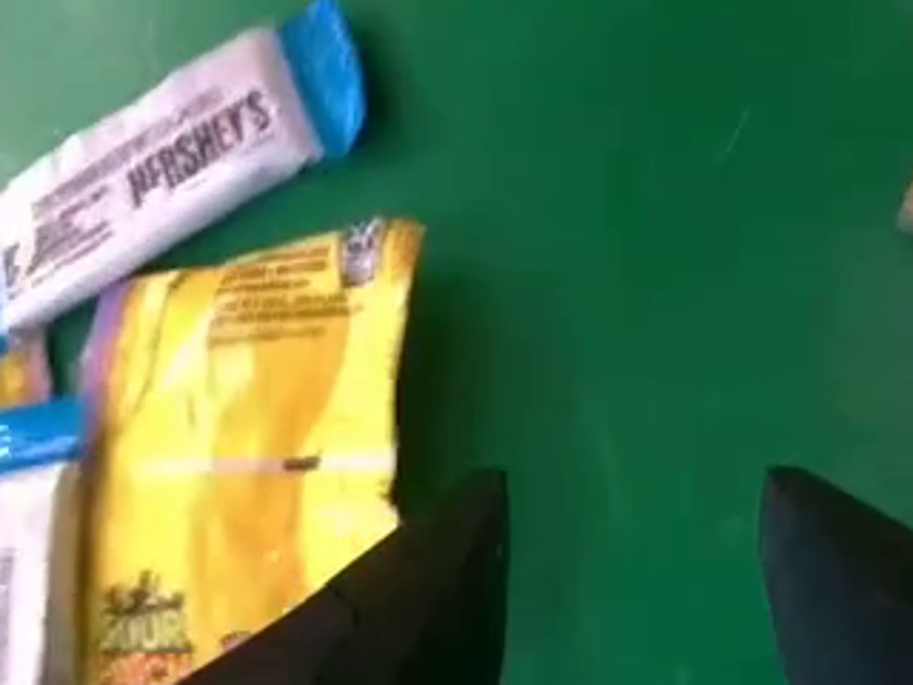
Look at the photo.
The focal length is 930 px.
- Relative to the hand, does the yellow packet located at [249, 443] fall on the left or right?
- Left for the yellow packet located at [249, 443].
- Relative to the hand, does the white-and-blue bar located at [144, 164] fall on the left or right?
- Left for the white-and-blue bar located at [144, 164].
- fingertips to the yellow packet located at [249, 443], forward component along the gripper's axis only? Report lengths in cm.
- Approximately 3.0 cm.
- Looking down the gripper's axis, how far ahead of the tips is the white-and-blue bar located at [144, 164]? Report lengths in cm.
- It's 6.8 cm.
